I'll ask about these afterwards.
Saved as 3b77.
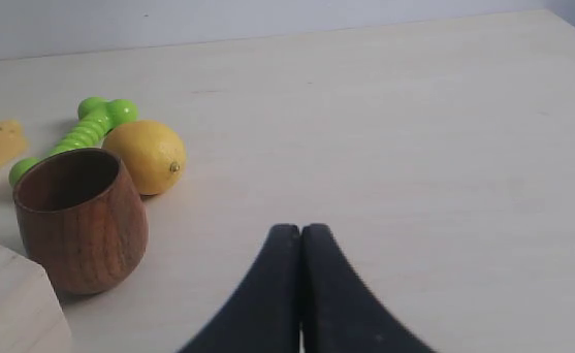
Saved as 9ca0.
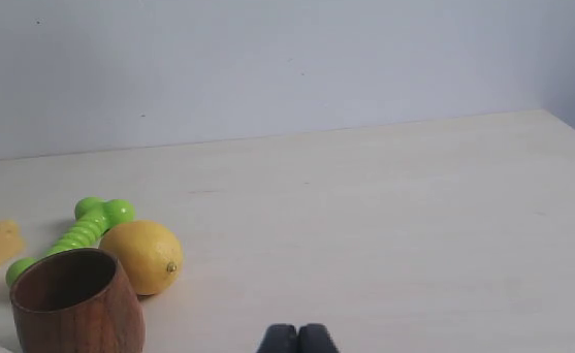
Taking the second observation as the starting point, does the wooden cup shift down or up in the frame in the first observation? Up.
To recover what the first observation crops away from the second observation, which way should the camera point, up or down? Up.
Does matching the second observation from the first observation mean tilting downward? No.
